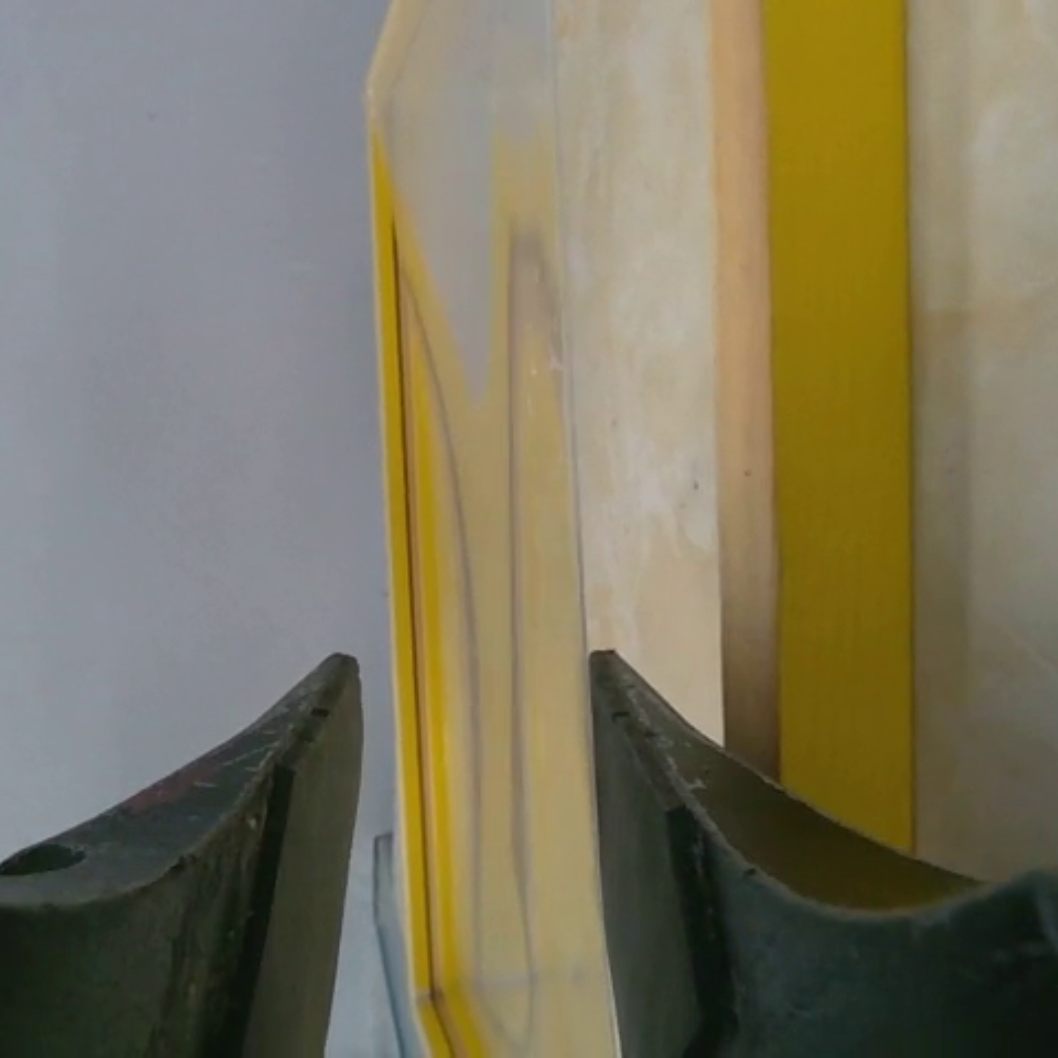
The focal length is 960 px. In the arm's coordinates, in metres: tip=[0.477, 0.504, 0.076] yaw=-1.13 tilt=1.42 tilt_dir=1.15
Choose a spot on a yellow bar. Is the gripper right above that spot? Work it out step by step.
Yellow bar: pixel (851, 527)
Where the gripper would land: (748, 657)
Error right in the picture ≈ 0.050 m
Error up in the picture ≈ 0.023 m
Picture right, in the arm's axes = (cos(yaw), sin(yaw)) = (cos(-1.13), sin(-1.13)) = (0.427, -0.904)
Picture up, in the arm's axes = (-sin(yaw), cos(yaw)) = (0.904, 0.427)
Move = error right * picture right + error up * picture up = 0.050 * (0.427, -0.904) + 0.023 * (0.904, 0.427) = (0.042, -0.035) m
Target = tip + move = (0.477, 0.504) + (0.042, -0.035) = (0.519, 0.469) m
Distance to move = sqrt(0.042^2 + (-0.035)^2) = 0.055 m
Lined up (within 0.02 m)? 0.055 >= 0.02, so no
